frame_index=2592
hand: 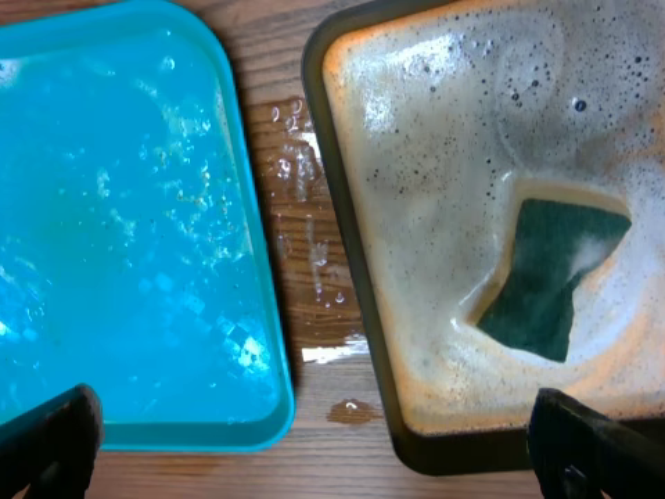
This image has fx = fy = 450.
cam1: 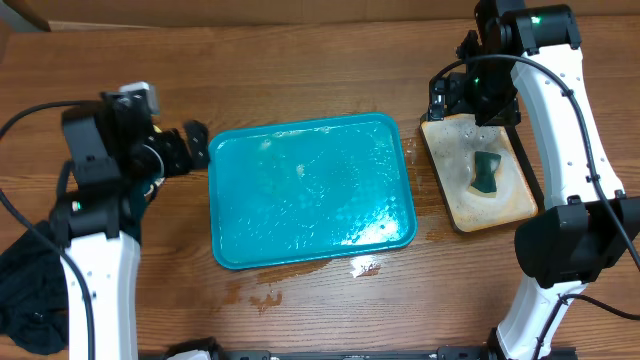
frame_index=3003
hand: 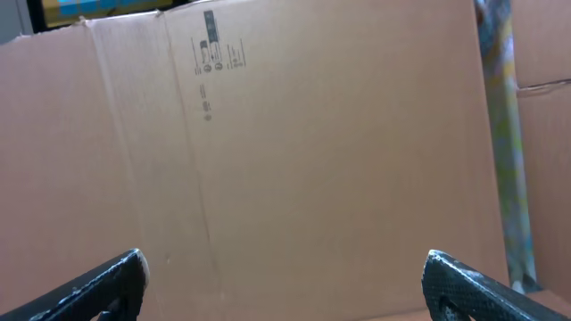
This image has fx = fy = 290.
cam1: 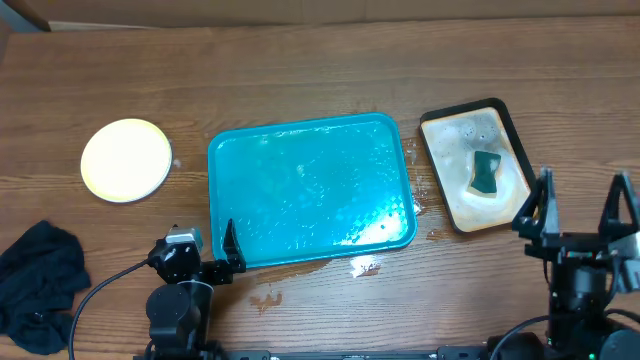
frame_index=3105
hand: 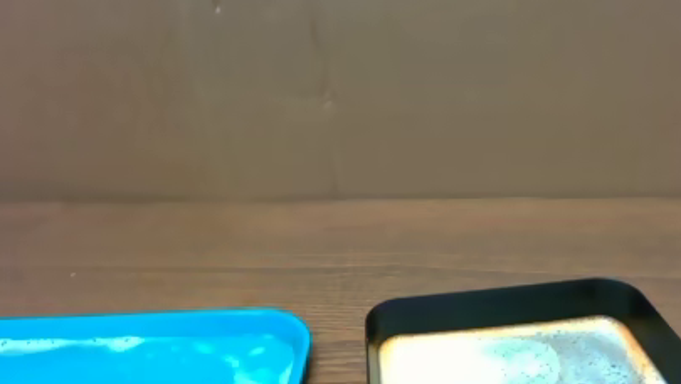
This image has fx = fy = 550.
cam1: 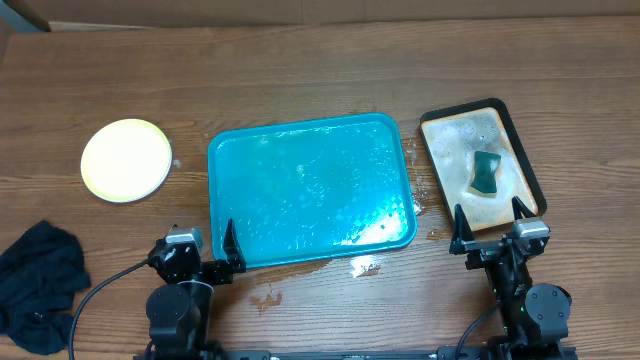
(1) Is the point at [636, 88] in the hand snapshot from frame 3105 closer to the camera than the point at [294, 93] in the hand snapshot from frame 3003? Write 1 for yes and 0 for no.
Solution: 1
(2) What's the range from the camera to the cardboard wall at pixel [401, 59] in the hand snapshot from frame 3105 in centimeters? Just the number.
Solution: 57.8
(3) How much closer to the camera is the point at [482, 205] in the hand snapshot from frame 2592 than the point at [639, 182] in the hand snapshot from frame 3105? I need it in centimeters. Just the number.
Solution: 31.5
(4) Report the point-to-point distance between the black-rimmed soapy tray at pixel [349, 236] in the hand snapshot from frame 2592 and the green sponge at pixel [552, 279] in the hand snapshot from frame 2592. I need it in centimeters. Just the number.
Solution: 11.1
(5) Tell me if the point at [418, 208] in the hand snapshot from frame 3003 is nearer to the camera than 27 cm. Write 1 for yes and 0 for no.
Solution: 0
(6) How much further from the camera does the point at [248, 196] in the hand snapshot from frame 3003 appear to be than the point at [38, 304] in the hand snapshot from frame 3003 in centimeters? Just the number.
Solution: 58.5
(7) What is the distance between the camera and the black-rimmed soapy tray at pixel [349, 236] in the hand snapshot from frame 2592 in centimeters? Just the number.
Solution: 26.5
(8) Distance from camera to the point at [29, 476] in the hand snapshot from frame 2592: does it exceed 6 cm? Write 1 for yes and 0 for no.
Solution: 1
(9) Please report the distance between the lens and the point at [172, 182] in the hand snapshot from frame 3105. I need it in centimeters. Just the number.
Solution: 70.9
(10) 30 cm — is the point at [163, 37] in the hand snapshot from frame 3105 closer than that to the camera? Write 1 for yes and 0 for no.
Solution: 0
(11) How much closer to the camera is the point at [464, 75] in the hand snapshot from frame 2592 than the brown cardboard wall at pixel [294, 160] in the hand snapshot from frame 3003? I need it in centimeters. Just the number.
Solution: 40.8
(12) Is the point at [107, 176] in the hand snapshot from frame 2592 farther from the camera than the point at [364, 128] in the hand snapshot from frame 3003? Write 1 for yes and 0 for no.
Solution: 0
